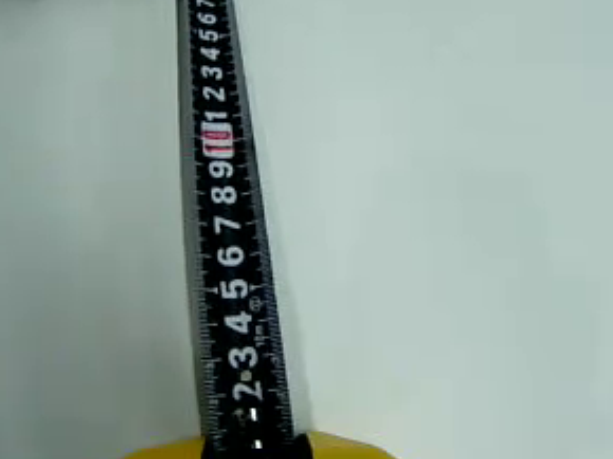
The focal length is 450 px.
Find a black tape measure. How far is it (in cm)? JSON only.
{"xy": [244, 390], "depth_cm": 11.8}
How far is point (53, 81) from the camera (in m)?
0.174
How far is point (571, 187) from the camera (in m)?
0.151
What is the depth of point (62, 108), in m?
0.169
